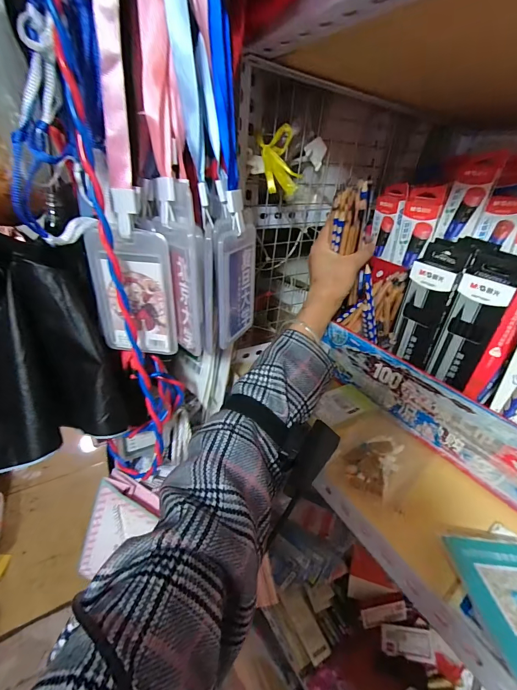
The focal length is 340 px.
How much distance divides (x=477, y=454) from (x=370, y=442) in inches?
4.34

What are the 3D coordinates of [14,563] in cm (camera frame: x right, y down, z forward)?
(-95.1, 85.0, 130.9)

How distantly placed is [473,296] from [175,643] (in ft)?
1.243

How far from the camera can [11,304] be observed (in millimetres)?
273

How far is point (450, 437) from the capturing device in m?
0.384

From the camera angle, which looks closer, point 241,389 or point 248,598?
point 248,598

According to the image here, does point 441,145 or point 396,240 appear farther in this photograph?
point 441,145

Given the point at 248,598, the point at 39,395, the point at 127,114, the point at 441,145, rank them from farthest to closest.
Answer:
the point at 441,145, the point at 39,395, the point at 127,114, the point at 248,598

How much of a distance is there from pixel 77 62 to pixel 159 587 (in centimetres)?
32.9

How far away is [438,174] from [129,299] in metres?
0.524

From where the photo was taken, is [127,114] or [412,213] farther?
[412,213]

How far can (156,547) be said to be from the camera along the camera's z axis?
7.90 inches

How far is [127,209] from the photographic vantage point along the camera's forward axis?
257 mm

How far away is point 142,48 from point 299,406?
307 mm

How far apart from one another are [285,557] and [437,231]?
56.0 cm

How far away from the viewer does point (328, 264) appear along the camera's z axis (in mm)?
440

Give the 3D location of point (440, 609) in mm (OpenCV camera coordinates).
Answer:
(138, 200, 255)

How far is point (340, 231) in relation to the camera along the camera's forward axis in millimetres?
415

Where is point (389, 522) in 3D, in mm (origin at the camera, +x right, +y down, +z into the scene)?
(125, 169, 320)

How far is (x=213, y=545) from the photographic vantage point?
20.2 centimetres

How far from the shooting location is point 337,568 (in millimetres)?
568

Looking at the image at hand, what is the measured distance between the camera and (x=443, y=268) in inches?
13.96

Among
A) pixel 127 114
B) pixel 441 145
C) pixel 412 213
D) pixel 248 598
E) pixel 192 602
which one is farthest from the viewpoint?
pixel 441 145
